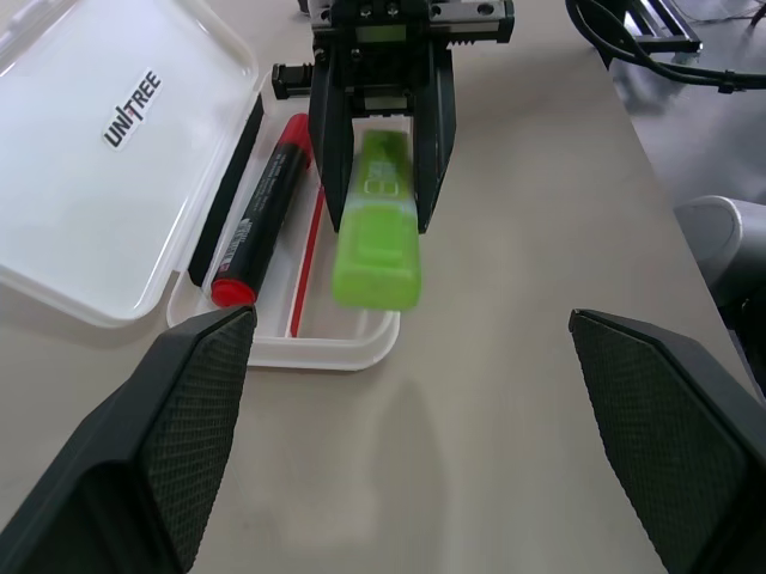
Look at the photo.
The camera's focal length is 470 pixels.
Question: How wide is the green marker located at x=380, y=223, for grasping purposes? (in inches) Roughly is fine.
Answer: 1 inch

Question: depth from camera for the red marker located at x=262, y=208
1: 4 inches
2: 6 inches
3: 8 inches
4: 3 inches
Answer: 3

